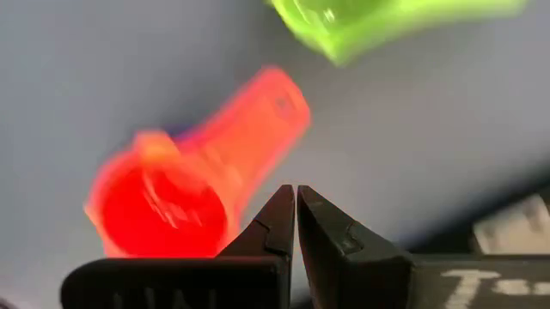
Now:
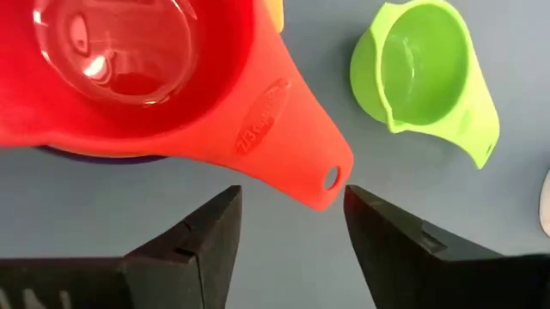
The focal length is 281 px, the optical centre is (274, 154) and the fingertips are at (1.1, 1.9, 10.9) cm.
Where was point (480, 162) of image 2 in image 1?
[510, 7]
